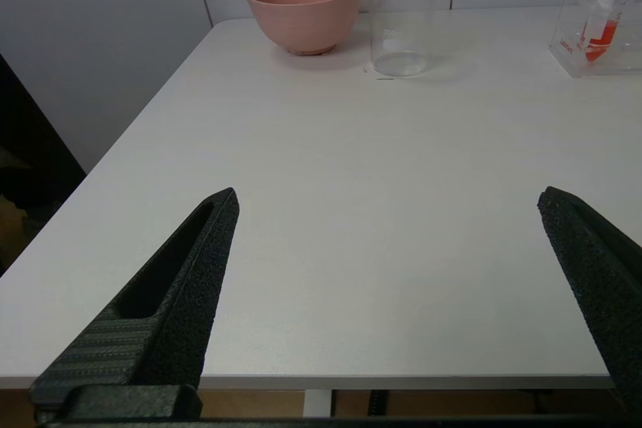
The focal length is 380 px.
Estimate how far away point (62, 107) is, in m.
0.78
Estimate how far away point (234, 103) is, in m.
0.43
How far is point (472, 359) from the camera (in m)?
0.21
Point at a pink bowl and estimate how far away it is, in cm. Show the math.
Pixel: (305, 24)
Endpoints: (260, 27), (352, 27)
Span in the image = 352 - 260 = 92 px
Real span ≈ 11.7 cm
Distance = focal length × real span / span in the image = 380 × 11.7 / 92 = 48.3 cm
